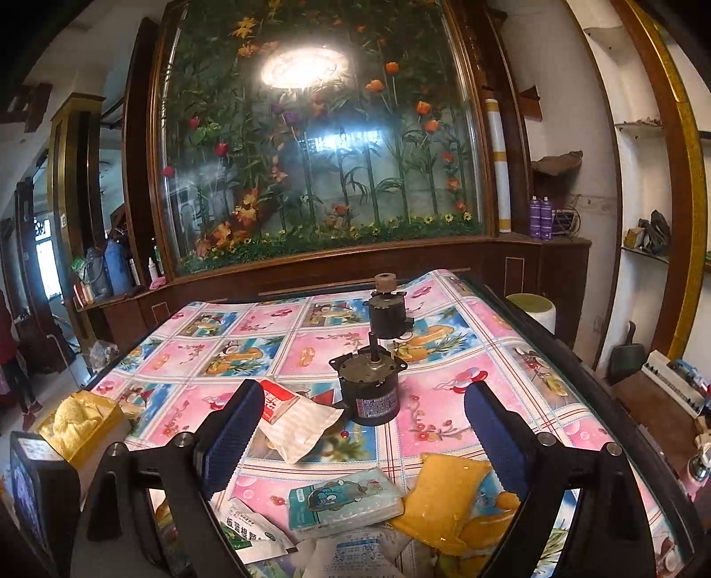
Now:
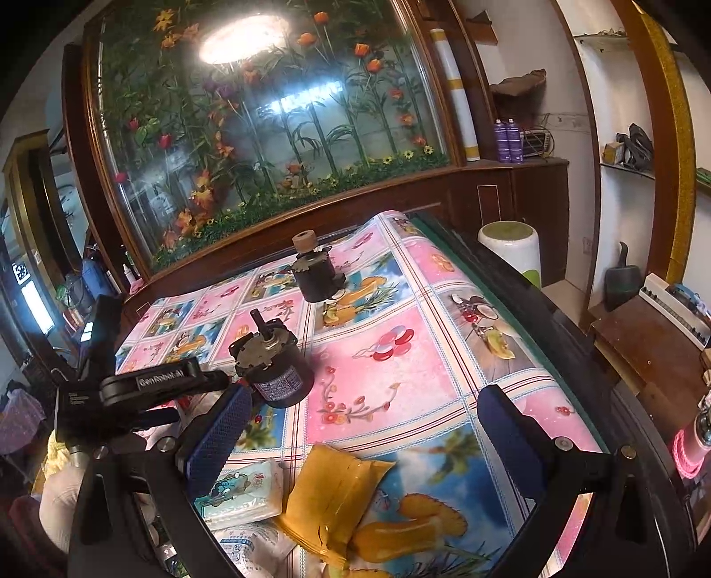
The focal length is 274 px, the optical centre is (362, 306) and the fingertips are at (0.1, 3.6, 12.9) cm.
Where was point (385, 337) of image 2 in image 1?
[461, 375]
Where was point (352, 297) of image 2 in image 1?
[421, 340]
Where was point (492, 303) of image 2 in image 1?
[543, 357]
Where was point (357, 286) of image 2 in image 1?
[425, 332]
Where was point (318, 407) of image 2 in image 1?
[409, 427]
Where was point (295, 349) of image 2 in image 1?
[399, 373]
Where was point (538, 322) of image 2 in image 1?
[577, 373]
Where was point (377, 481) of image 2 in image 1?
[478, 483]
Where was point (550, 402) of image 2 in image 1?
[595, 425]
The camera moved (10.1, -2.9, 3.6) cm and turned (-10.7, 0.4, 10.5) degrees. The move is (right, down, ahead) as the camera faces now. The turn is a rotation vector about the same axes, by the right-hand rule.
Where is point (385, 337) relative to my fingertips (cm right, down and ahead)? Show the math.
In image 1: (461, 375)
Lens distortion: too large to triangulate
Depth by eye ≈ 27.7 cm
Right of the camera = (x - centre x) · depth / focal length = (385 - 362) · 27.7 / 274 = 2.3 cm
Down from the camera = (y - centre y) · depth / focal length = (337 - 306) · 27.7 / 274 = 3.1 cm
Offset = (right, down, depth) - fingertips = (2.3, 3.1, 27.7) - (0.1, 3.6, 12.9) = (2.2, -0.5, 14.8) cm
Would the fingertips close on that exact spot? no
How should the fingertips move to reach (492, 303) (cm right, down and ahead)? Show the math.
In image 1: (543, 357)
Lens distortion: too large to triangulate
Depth by eye ≈ 27.1 cm
Right of the camera ≈ 13.9 cm
Down from the camera ≈ -0.3 cm
Offset = (right, down, depth) - fingertips = (13.9, -0.3, 27.1) - (0.1, 3.6, 12.9) = (13.8, -3.9, 14.2) cm
Would the fingertips close on that exact spot? no
